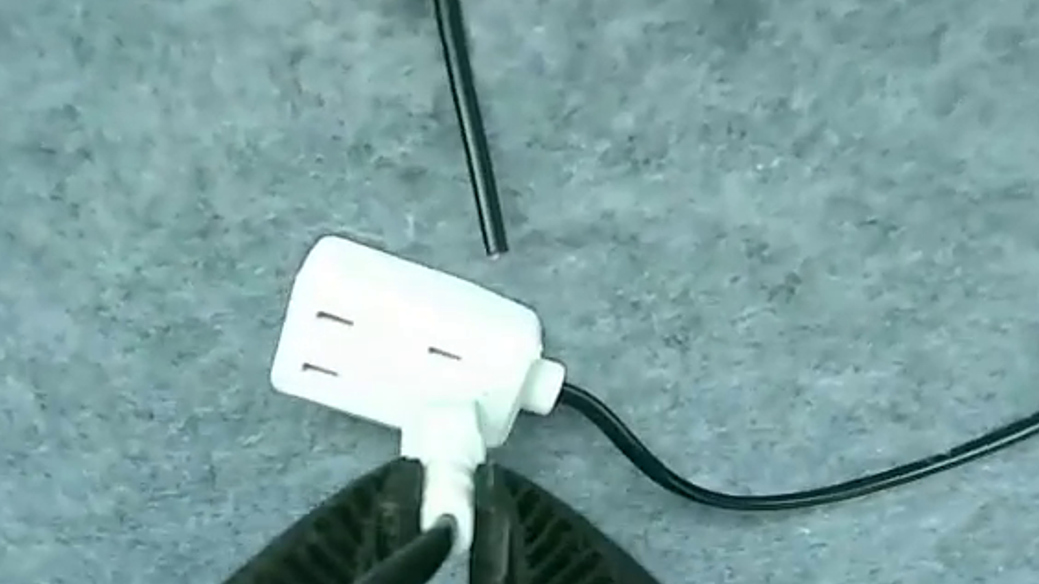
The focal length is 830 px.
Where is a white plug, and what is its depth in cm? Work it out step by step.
Position in the image: (398, 345)
Edge pixels: (289, 302), (507, 436)
Span in the image = √((507 − 289)² + (436 − 302)²) = 256 px
Real span ≈ 4.9 cm
Depth = focal length × real span / span in the image = 830 × 4.9 / 256 = 15.9 cm
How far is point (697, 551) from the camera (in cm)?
19.9
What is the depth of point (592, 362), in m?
0.180
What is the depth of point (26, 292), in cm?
17.4
